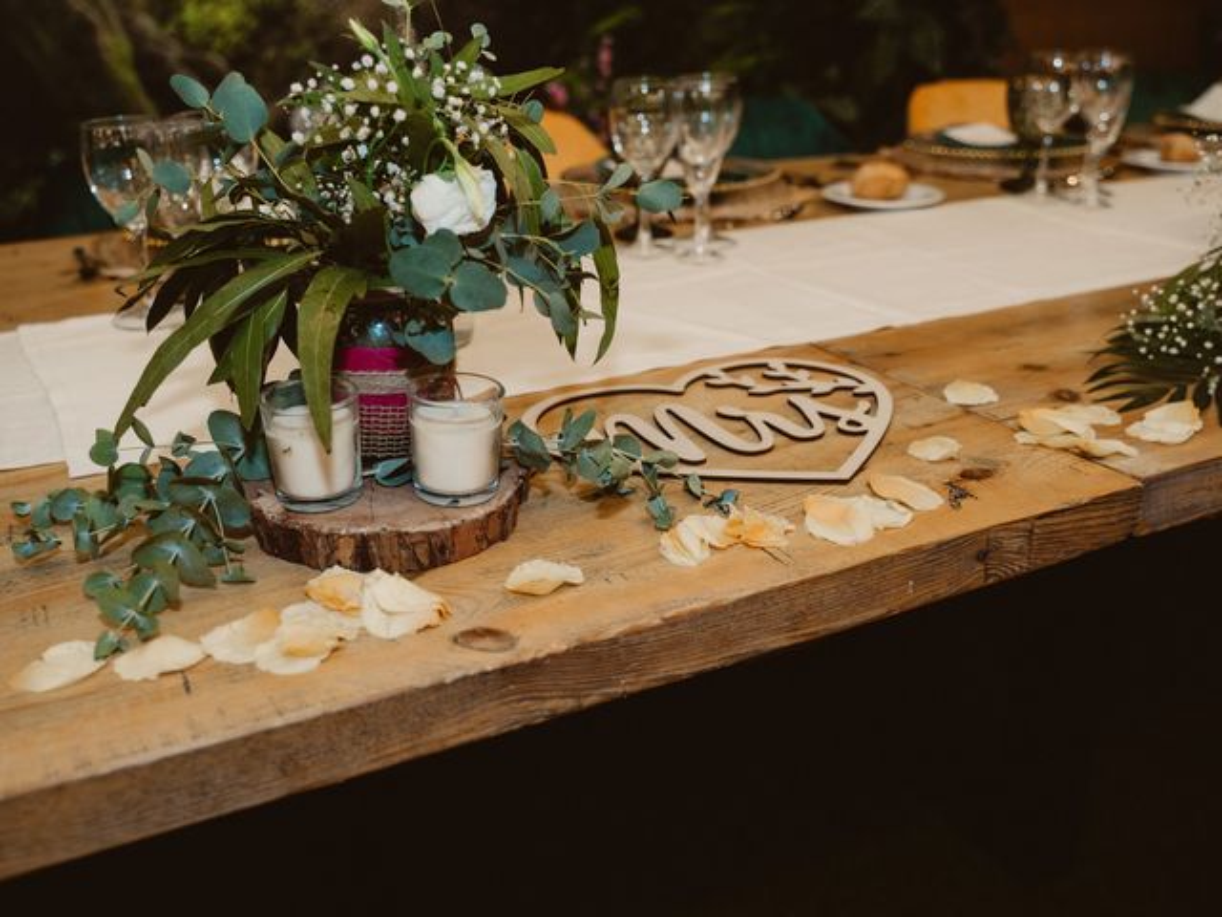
The scene depth at the candle in glass jar @ [308, 451] is 1.18 metres.
Out of the stemmed glass @ [119, 180] and the white plate @ [898, 203], the one further from the camera is the white plate.
In the real world, the longest dimension of the laser-cut wooden heart @ [747, 421] is about 0.27 metres.
At full length, the wooden tree slice @ [386, 528] measures close to 0.16 metres.
The breadth of the candle in glass jar @ [308, 451] is about 0.06 metres.
